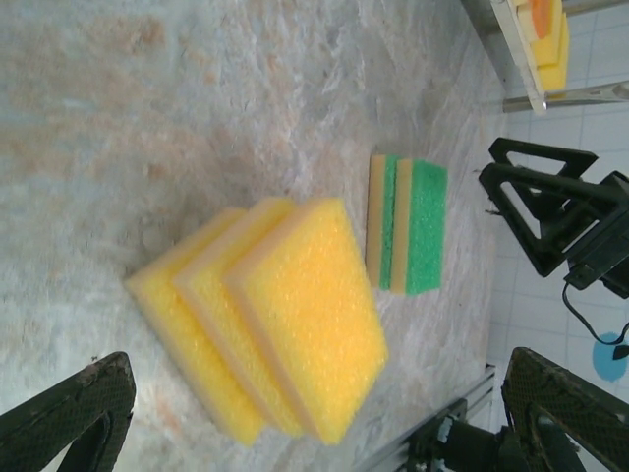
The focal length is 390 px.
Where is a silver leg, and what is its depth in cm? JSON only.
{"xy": [612, 92], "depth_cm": 58.9}
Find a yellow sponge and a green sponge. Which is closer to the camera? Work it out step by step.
Yellow sponge: at (300, 287), depth ≈ 16.8 cm
Green sponge: at (383, 167), depth ≈ 32.5 cm
Compare the depths: 16.8 < 32.5
Answer: yellow sponge
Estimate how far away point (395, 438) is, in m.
0.416
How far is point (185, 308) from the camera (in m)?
0.172
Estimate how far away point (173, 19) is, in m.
0.182
